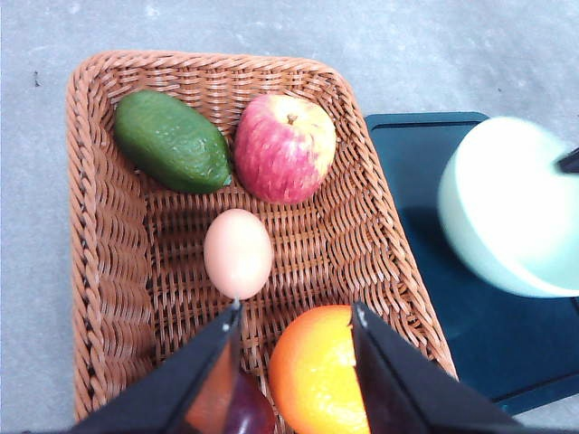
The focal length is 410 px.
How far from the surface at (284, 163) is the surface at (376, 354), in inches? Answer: Around 7.2 inches, point to point.
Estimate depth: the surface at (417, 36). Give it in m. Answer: It's roughly 0.485 meters from the lens.
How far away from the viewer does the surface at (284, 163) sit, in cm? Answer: Close to 26.4 centimeters.
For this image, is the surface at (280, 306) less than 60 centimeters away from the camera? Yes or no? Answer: Yes
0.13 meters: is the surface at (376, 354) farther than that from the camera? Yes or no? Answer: No
